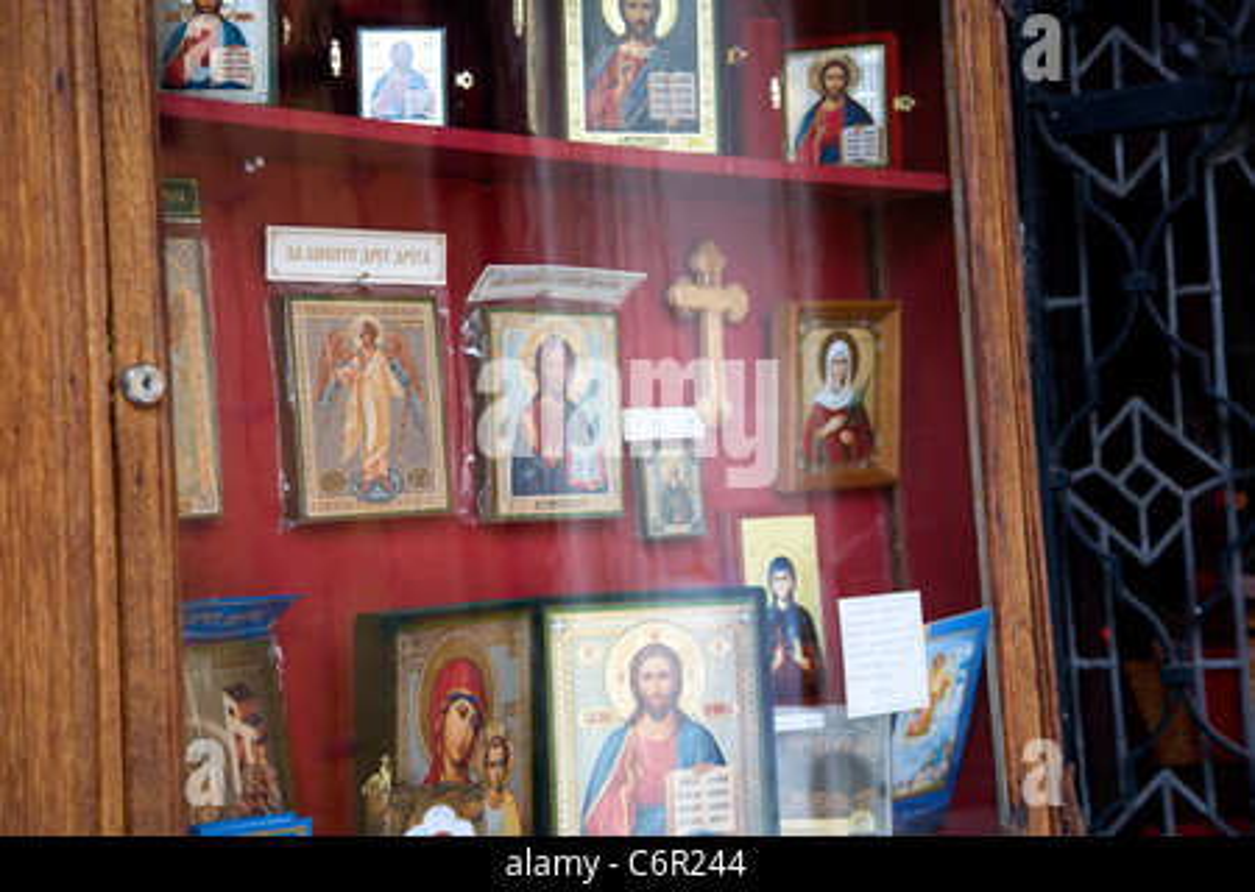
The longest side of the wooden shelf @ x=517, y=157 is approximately 0.5 m.
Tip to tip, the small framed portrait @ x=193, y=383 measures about 0.2 m.
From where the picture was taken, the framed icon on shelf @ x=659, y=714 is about 1.7 m away.
